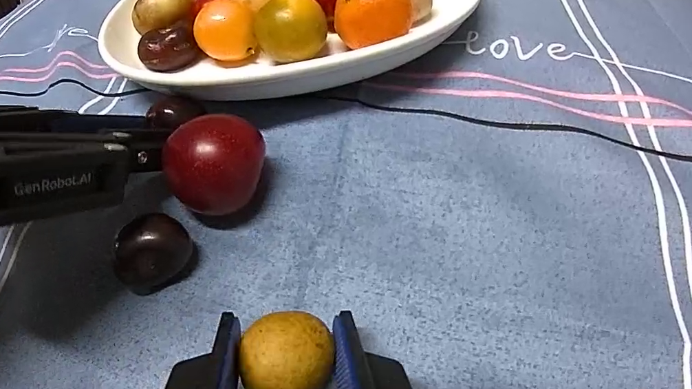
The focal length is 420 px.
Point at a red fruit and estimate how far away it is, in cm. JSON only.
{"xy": [212, 158], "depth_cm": 15.0}
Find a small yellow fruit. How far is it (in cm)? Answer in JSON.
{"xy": [285, 357], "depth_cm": 10.6}
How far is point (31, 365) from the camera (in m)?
0.145
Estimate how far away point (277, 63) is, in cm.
22.5
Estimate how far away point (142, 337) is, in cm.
14.5
